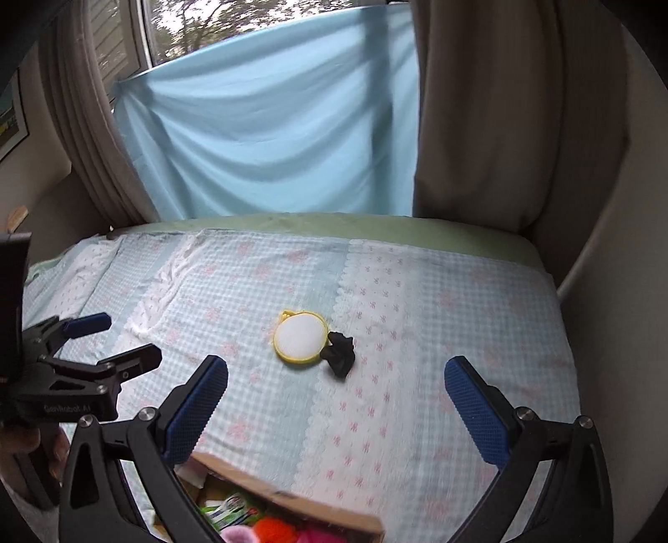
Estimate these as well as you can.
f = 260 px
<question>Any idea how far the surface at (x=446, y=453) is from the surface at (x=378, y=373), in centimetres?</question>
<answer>18.3</answer>
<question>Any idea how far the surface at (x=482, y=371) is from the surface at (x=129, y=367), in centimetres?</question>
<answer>47.7</answer>
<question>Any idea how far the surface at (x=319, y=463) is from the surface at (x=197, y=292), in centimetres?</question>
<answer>48.6</answer>
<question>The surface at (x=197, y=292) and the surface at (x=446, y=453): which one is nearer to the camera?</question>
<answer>surface at (x=446, y=453)</answer>
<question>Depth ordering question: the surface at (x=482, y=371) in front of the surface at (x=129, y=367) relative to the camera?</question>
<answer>No.</answer>
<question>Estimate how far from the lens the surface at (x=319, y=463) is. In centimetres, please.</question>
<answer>32.8</answer>
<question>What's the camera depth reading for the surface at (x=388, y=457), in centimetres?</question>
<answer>32.1</answer>
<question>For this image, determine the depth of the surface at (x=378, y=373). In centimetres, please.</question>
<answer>41.4</answer>
